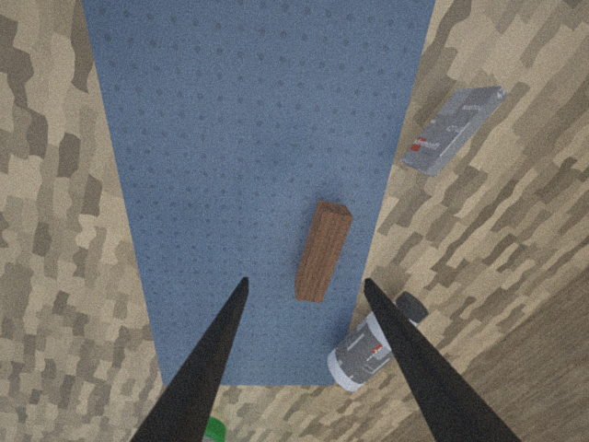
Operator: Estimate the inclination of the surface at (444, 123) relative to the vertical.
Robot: ~0°
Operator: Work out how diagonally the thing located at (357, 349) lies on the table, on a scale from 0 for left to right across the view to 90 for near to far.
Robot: ~57°
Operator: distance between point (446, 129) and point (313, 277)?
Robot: ~157 mm
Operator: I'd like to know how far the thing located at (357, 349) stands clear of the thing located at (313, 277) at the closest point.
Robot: ~64 mm
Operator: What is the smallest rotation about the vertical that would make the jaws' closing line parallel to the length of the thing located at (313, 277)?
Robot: ~77°
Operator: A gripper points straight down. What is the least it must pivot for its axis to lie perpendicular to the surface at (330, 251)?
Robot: ~0°
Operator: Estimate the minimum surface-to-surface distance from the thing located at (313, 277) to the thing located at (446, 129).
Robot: ~60 mm
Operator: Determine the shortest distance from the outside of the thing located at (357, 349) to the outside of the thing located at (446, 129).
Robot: ~128 mm
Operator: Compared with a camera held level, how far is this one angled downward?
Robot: ~65°
